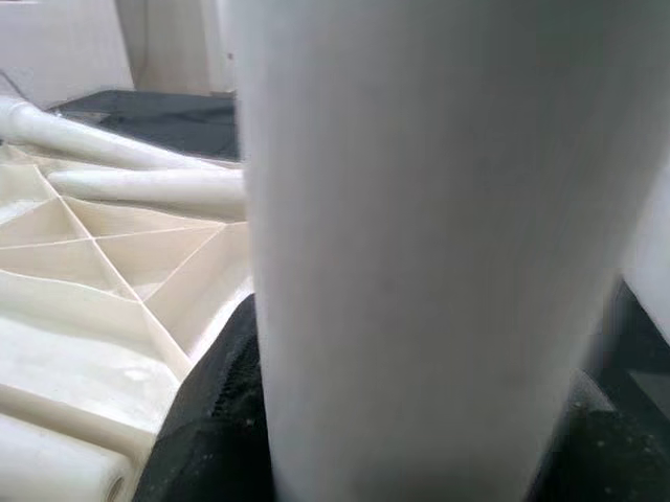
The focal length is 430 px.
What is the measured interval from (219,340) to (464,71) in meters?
0.053

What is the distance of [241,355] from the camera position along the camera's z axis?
6.5 cm

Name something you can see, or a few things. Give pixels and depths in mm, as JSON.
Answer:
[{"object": "leg", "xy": [419, 242], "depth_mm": 47}]

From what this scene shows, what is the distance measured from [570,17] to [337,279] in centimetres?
3.4

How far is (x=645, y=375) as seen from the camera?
9.13 inches

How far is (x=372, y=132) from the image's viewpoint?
0.043 metres

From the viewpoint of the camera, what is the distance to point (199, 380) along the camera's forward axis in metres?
0.062

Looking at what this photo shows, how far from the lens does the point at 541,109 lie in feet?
0.134

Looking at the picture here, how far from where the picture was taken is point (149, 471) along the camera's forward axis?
5.4cm

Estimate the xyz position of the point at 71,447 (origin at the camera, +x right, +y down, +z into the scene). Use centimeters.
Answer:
(-9.1, 7.0, 14.9)

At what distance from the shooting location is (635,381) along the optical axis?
0.750ft

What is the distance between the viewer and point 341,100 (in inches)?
1.72

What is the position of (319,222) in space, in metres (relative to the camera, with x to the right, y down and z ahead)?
(-0.002, -0.003, 0.050)
